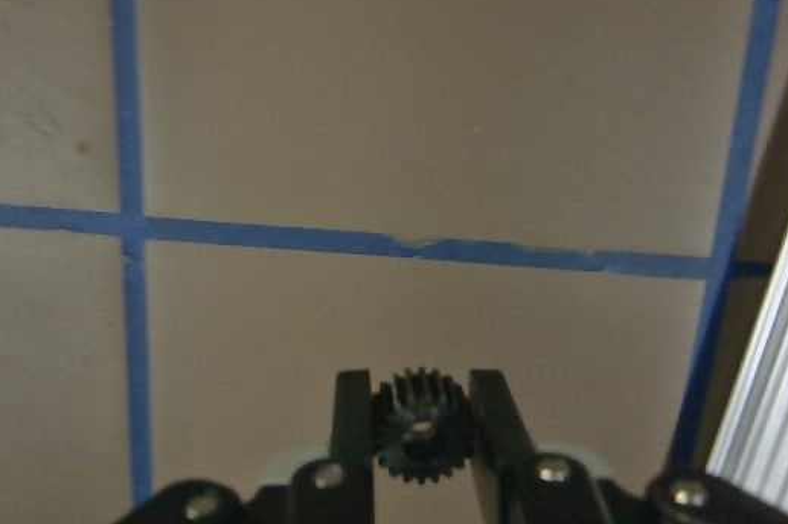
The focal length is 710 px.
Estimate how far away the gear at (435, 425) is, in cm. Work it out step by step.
Physical span ≈ 1.7 cm
Edges: (379, 427), (472, 425)
Apparent span = √((472 - 379)² + (427 - 425)²) = 93 px
Distance = focal length · physical span / apparent span = 710 · 1.7 / 93 = 13.0 cm
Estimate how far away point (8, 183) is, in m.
0.287
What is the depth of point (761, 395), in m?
0.298
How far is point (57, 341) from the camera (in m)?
0.306
